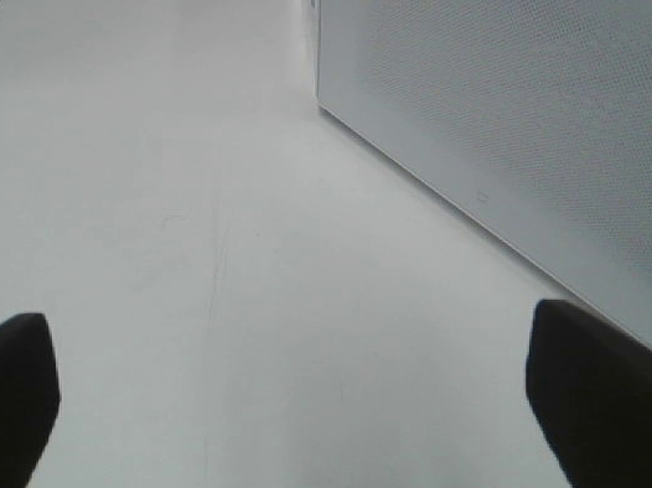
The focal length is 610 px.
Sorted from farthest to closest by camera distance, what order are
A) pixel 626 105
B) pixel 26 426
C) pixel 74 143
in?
pixel 74 143 > pixel 626 105 > pixel 26 426

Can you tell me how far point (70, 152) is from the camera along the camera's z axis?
0.513 metres

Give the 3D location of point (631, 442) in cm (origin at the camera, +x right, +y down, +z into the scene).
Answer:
(4.5, 2.9, 9.5)

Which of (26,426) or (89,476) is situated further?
(89,476)

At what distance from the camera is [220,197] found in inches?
19.15

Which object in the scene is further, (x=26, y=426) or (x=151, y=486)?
(x=151, y=486)

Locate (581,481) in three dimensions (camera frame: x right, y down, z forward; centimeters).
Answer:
(4.3, 4.0, 11.0)

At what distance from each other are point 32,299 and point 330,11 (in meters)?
0.304

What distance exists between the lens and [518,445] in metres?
0.373

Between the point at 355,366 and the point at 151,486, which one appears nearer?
the point at 151,486

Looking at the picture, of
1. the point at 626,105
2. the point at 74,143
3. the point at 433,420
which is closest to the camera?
the point at 626,105

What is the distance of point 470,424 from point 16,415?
31.8cm

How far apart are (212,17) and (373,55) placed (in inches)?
10.57

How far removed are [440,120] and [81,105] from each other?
332 millimetres

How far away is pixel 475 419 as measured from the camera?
38.1 centimetres

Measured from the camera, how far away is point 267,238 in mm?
462

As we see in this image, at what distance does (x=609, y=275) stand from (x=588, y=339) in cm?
32.1

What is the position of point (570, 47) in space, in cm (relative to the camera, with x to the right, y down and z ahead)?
(13.0, -10.5, 32.8)

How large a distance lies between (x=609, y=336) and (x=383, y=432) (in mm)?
286

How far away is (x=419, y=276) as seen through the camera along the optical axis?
1.458ft

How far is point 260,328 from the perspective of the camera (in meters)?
0.415

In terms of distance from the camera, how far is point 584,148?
0.355m

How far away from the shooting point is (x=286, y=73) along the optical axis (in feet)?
1.925
